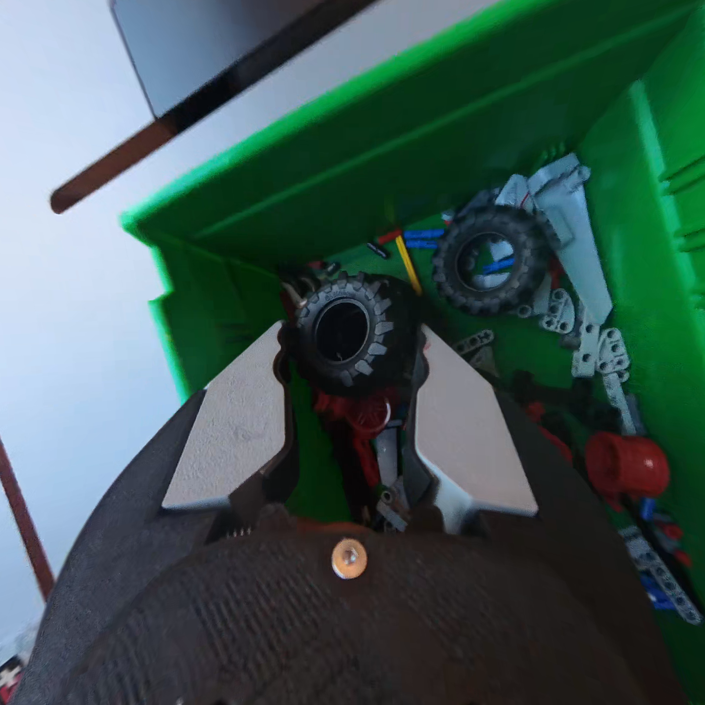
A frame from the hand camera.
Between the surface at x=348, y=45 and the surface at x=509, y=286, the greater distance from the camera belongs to the surface at x=348, y=45.
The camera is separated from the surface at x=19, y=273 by 0.257 m.
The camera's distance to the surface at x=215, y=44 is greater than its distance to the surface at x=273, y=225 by 0.061 m.
